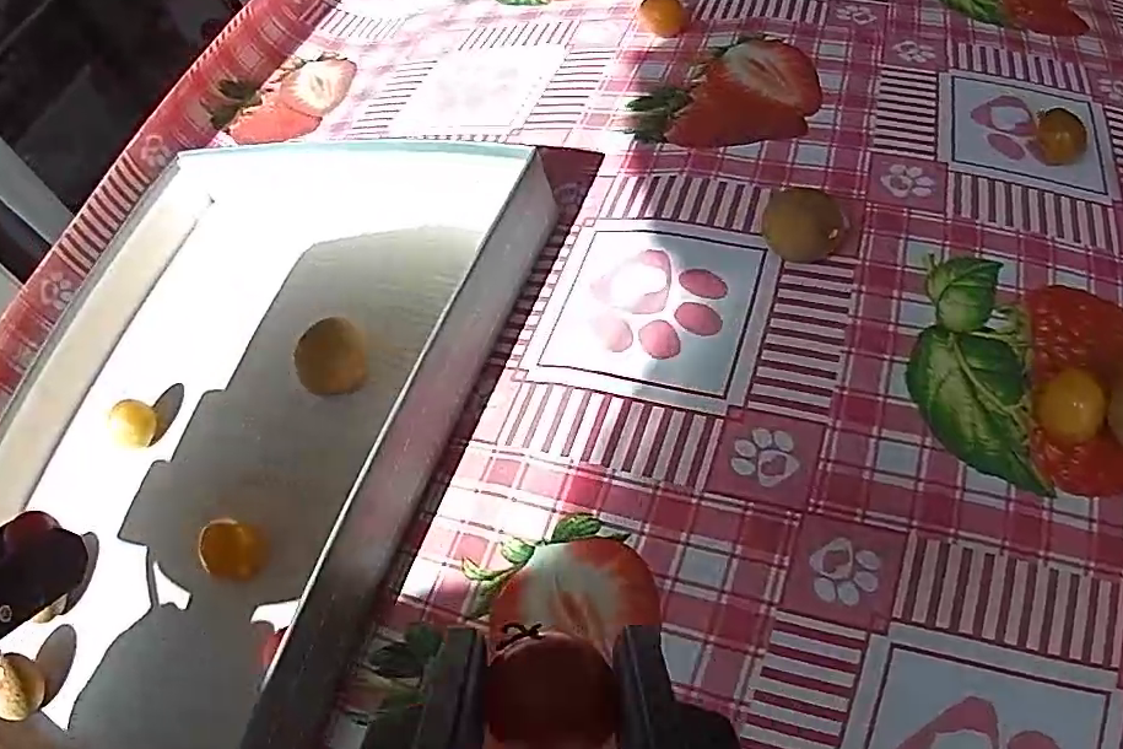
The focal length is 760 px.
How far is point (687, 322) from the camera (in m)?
0.236
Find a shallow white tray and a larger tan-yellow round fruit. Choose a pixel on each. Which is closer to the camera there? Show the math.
Shallow white tray: pixel (171, 728), depth ~ 21.8 cm
Larger tan-yellow round fruit: pixel (328, 357), depth ~ 24.6 cm
Compare the depths: 21.8 < 24.6
Closer to the camera: shallow white tray
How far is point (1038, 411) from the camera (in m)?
0.180
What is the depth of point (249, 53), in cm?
37.7
